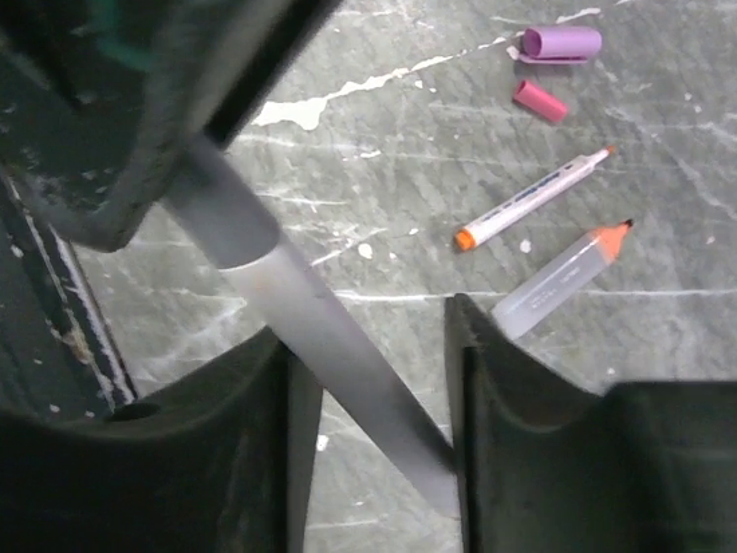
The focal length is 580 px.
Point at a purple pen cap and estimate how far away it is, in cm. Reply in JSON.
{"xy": [552, 44], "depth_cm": 31.9}
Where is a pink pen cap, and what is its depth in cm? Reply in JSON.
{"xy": [528, 97], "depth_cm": 33.0}
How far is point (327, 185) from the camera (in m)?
0.31
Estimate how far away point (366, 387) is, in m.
0.11
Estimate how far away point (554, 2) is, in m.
0.34
